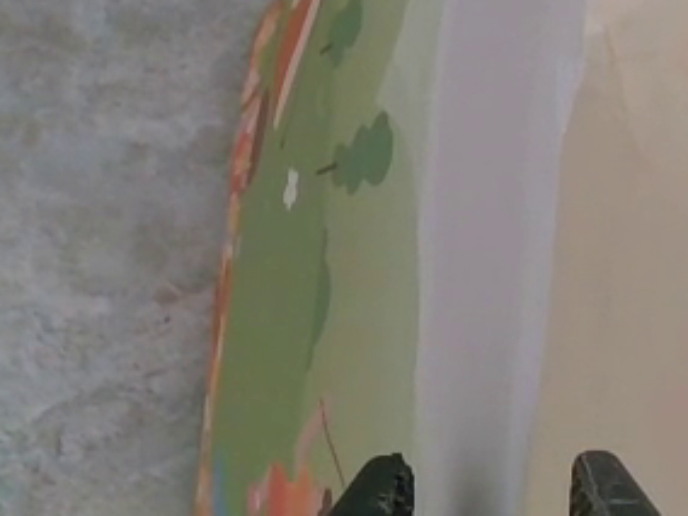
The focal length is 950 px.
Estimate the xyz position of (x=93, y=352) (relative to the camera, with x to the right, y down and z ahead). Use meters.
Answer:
(-0.080, 0.030, 0.324)

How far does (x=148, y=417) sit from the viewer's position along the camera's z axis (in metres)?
0.326

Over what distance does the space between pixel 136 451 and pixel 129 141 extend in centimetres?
10.2

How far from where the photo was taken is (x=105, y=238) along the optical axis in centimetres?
32.7

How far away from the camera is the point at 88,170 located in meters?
0.328

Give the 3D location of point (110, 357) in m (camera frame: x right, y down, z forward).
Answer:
(-0.075, 0.031, 0.325)

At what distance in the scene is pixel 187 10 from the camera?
33.9cm

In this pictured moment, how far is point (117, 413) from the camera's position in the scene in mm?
324

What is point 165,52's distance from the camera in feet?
1.102

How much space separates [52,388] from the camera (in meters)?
0.321

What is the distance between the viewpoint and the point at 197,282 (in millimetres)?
333

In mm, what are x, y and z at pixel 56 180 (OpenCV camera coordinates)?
(-93, -26, 326)

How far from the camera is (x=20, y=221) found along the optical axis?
0.322 m
